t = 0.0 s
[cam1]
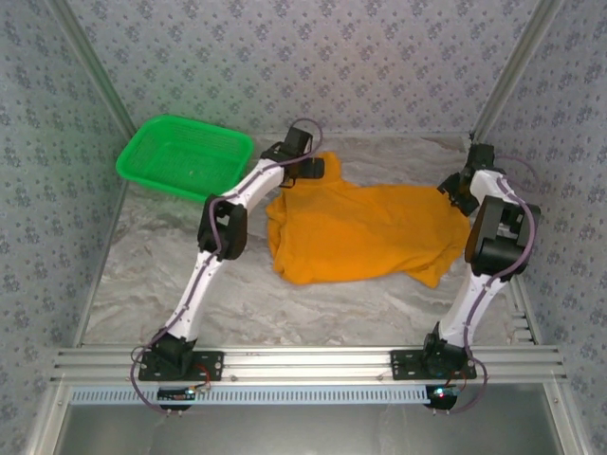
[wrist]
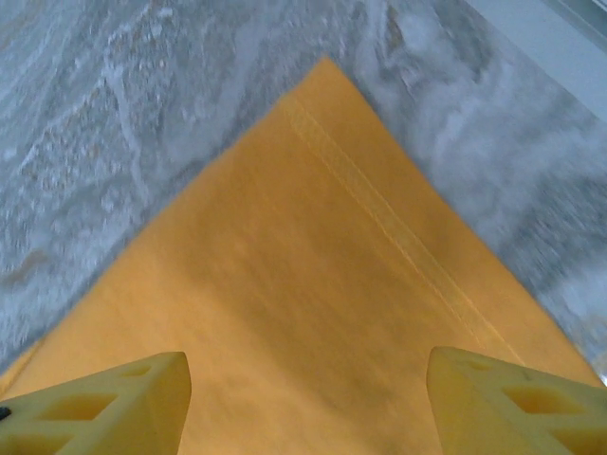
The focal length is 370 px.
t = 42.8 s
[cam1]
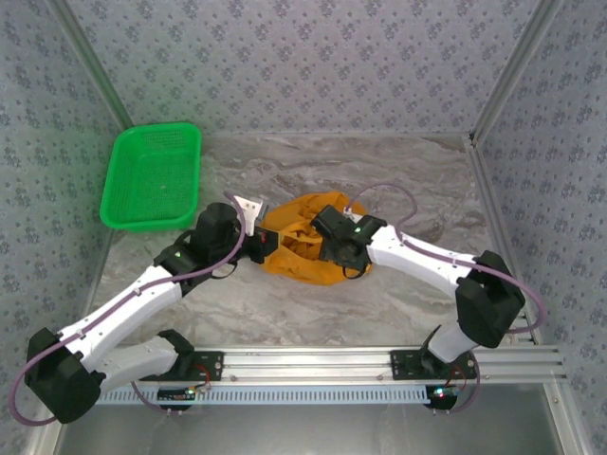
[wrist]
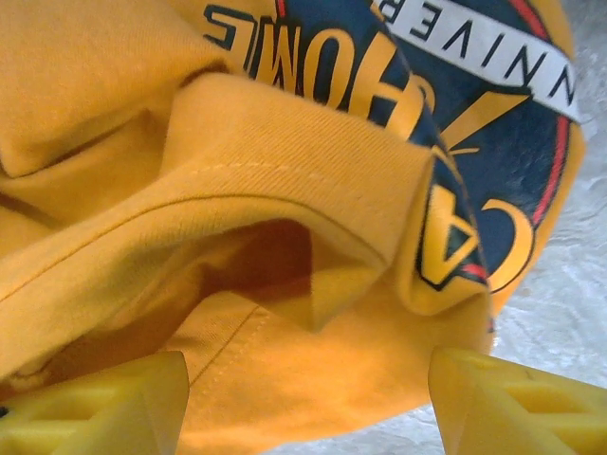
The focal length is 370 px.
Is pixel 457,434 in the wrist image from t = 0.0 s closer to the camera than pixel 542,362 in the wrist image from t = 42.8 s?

Yes

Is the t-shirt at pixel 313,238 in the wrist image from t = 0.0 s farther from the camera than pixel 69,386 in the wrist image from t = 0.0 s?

Yes

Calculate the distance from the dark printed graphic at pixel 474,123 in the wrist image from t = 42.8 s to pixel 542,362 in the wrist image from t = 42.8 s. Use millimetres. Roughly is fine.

114

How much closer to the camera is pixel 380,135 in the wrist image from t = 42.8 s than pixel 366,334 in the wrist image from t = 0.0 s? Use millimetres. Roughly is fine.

51

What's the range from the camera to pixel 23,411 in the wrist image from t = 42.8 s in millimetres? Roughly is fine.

64

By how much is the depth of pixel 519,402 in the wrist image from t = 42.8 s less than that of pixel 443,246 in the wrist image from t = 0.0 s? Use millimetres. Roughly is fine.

45

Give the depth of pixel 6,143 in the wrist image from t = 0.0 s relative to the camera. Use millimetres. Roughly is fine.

156

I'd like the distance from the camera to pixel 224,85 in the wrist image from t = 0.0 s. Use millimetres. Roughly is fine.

130

